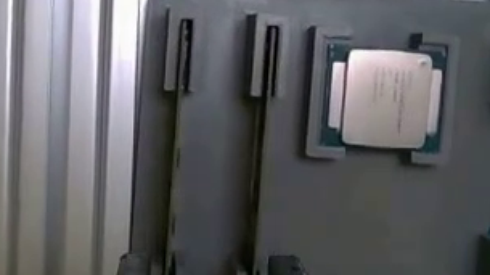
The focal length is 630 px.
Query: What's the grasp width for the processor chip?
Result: 38mm.
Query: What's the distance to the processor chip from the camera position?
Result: 274mm.
